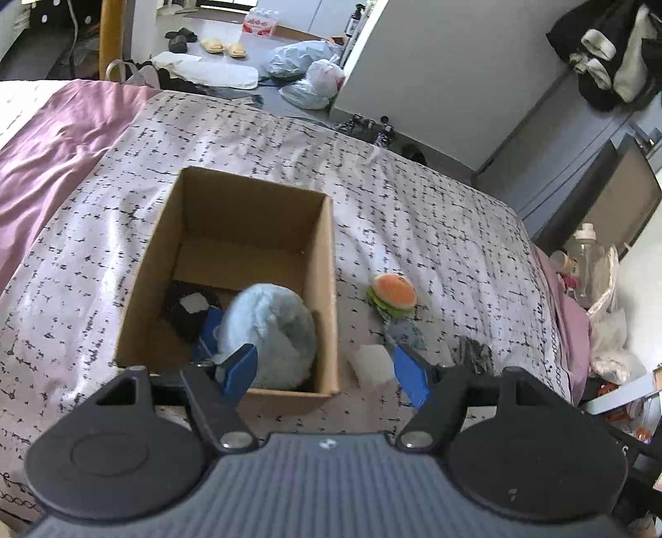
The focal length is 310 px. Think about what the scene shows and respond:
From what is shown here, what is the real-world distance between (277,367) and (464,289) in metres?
0.354

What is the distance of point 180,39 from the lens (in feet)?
4.333

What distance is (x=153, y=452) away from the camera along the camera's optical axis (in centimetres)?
4.9

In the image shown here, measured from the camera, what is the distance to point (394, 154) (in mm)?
565

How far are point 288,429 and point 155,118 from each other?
49.7 cm

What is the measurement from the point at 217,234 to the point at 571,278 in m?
0.850

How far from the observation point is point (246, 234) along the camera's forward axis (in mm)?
335

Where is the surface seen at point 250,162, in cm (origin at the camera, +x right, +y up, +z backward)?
(-11.1, 16.7, -42.0)

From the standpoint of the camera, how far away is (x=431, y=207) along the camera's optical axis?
530mm

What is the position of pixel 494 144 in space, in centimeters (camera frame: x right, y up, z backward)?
(92.5, 72.8, -140.0)

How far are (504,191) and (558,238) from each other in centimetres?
83.1

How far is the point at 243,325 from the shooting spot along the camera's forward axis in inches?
8.13

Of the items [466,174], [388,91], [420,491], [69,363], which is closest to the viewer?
[420,491]

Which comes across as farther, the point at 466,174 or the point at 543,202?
the point at 466,174

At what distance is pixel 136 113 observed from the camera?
40.2 cm

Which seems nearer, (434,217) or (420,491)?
(420,491)

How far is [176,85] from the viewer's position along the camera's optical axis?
40.96 inches

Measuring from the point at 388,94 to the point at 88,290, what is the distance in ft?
4.786

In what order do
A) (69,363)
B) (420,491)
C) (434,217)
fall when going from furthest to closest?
(434,217), (69,363), (420,491)

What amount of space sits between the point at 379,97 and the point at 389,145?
260 mm

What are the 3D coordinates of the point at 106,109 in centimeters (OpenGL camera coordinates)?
(-39.3, 29.8, -38.3)

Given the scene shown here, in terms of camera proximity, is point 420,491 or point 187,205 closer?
point 420,491

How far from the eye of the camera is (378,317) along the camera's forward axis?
359 mm
